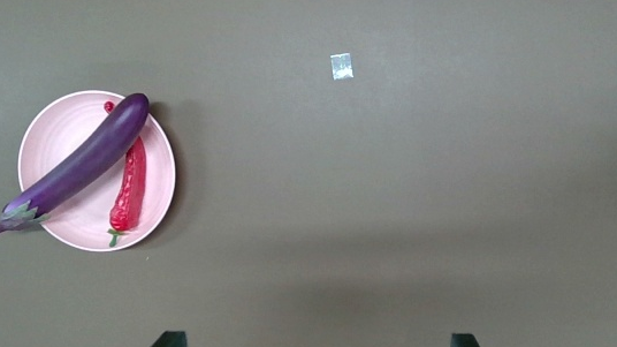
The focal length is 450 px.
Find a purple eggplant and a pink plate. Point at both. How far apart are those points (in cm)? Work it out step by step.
Purple eggplant: pixel (121, 127), depth ~ 50.6 cm
Pink plate: pixel (77, 223), depth ~ 57.1 cm
Offset across the image ~ 14.8 cm
Depth offset = 57.1 - 50.6 = 6.5 cm
Straight-line distance = sqrt(offset across the image**2 + depth offset**2) = sqrt(14.8**2 + 6.5**2) = 16.2 cm
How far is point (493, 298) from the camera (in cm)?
55.6
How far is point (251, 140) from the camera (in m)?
0.56
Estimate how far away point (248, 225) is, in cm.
56.6
